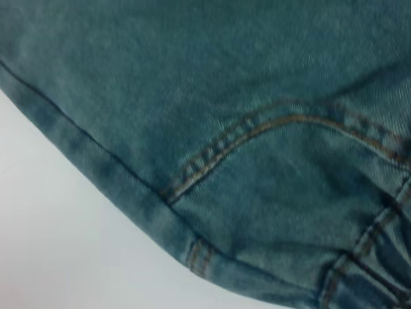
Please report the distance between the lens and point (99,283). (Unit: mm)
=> 293
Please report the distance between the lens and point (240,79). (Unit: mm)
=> 262
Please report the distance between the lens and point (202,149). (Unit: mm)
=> 268
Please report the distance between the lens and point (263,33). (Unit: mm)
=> 257
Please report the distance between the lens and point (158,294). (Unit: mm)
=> 279
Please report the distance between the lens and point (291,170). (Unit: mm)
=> 247
